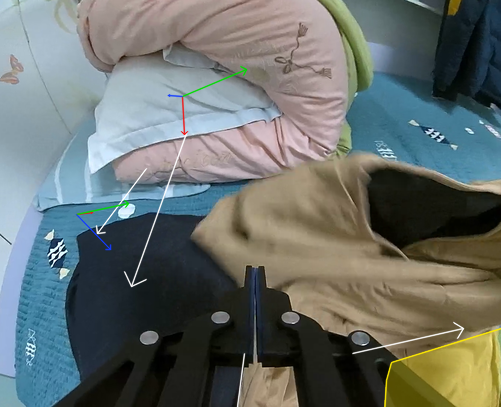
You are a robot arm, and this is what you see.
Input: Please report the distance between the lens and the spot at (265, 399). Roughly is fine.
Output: 16 centimeters
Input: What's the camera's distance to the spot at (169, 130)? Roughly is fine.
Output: 36 centimeters
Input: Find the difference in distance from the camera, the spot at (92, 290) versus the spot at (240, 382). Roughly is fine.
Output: 5 centimeters
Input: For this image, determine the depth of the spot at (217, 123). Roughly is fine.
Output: 36 centimeters
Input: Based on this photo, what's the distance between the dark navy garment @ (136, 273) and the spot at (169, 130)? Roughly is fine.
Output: 24 centimeters
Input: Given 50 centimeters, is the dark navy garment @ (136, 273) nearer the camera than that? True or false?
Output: True
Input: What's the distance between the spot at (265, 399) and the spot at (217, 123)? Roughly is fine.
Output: 40 centimeters
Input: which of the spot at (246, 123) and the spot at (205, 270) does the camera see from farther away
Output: The spot at (246, 123)
